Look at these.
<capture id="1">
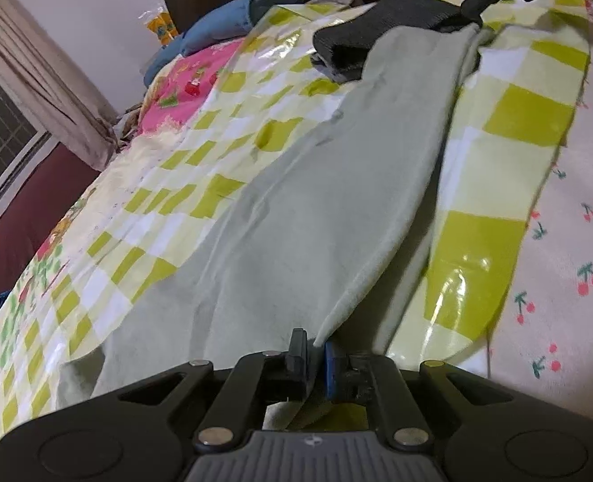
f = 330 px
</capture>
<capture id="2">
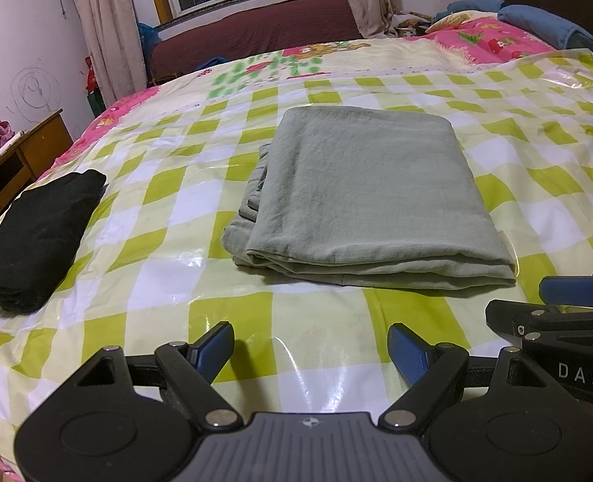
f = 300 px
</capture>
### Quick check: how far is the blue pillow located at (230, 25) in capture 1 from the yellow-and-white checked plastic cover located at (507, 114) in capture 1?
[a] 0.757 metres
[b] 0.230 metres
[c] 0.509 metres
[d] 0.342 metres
[a] 0.757 metres

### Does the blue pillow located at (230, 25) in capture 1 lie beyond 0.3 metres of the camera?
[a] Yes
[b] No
[a] Yes

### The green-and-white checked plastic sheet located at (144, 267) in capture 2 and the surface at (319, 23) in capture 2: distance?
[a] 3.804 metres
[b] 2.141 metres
[b] 2.141 metres

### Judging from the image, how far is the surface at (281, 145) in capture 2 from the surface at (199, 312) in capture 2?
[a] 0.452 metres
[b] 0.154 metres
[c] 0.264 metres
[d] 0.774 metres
[b] 0.154 metres

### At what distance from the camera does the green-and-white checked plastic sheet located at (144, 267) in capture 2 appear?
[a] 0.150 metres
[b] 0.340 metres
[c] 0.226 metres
[c] 0.226 metres

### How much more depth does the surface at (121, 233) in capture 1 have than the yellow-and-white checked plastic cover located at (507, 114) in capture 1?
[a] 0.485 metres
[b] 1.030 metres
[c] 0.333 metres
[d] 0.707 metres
[c] 0.333 metres

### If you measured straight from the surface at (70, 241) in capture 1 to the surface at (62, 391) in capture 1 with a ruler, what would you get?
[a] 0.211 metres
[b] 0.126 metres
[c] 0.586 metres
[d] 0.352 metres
[c] 0.586 metres

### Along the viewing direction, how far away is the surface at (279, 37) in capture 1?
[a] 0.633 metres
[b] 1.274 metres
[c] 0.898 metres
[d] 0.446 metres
[a] 0.633 metres

